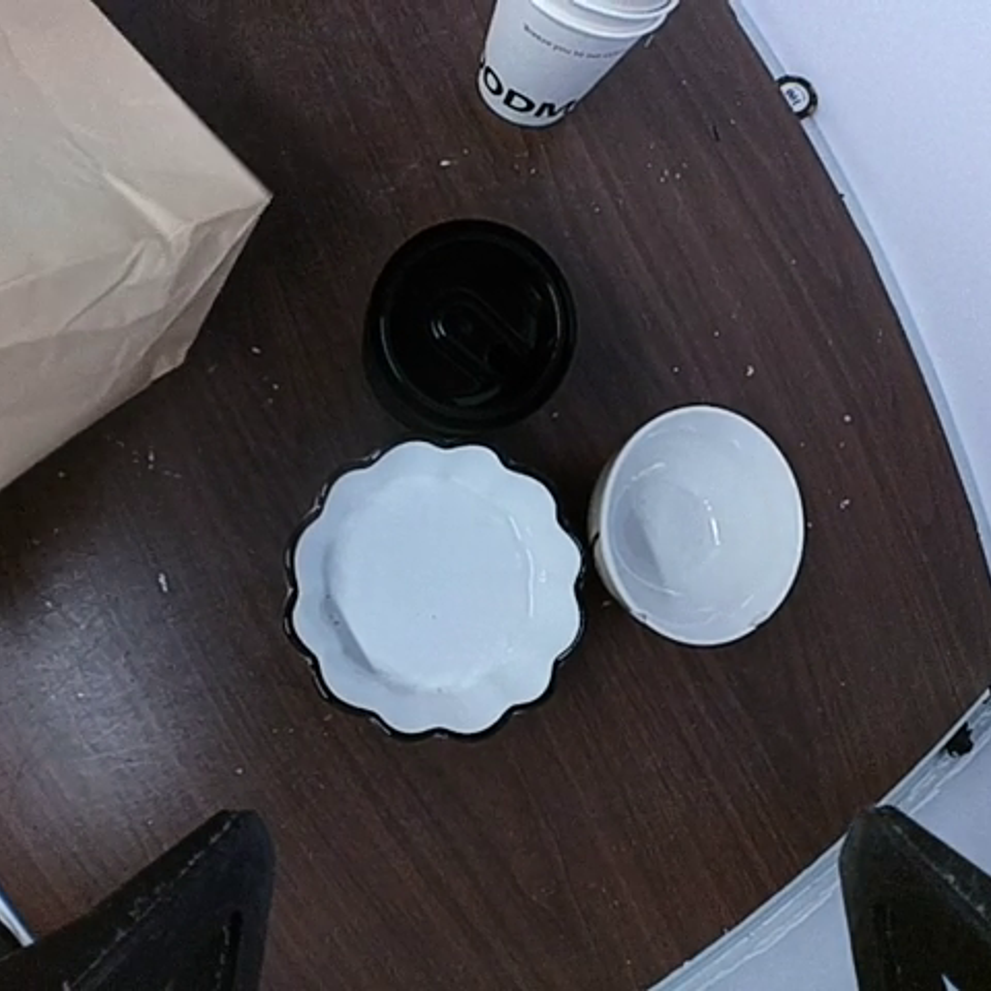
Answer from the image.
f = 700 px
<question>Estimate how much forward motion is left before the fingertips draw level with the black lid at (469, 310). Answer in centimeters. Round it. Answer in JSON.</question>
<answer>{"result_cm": 24}</answer>
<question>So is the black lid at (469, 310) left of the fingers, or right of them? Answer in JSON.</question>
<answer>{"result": "left"}</answer>
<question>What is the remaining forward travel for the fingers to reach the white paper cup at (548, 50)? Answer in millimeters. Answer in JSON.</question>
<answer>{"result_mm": 307}</answer>
